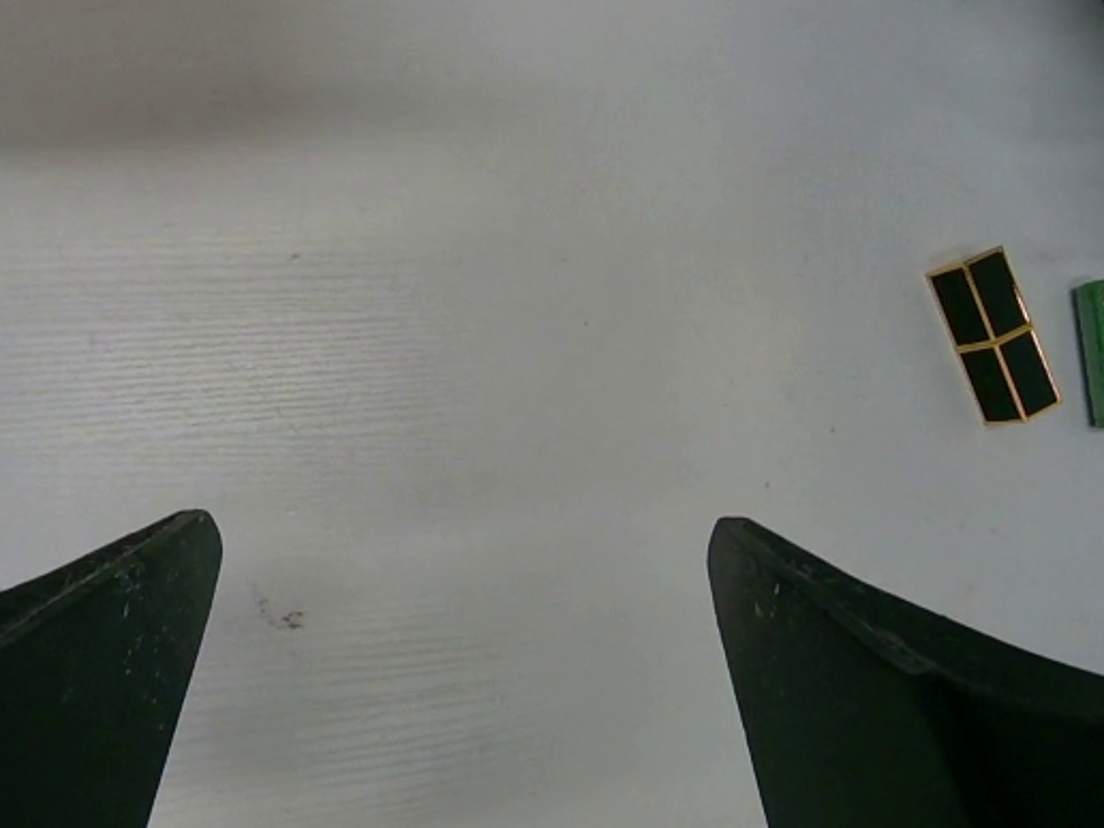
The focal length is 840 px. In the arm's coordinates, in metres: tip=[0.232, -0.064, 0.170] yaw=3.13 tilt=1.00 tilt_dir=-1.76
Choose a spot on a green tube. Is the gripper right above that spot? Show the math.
Green tube: at (1098, 302)
Spot straight below the gripper: (362, 519)
Offset right in the image ≈ 0.327 m
Offset up in the image ≈ 0.098 m
Image right, in the arm's axes = (cos(yaw), sin(yaw)) = (cos(3.13), sin(3.13)) = (-1.000, 0.012)
Image up, in the arm's axes = (-sin(yaw), cos(yaw)) = (-0.012, -1.000)
Move = offset right × image right + offset up × image up = 0.327 × (-1.000, 0.012) + 0.098 × (-0.012, -1.000) = (-0.328, -0.094) m
Target = tip + move = (0.232, -0.064) + (-0.328, -0.094) = (-0.096, -0.158) m
Distance to move = √((-0.328)² + (-0.094)²) = 0.341 m
Lined up (within 0.02 m)? 0.341 ≥ 0.02, so no
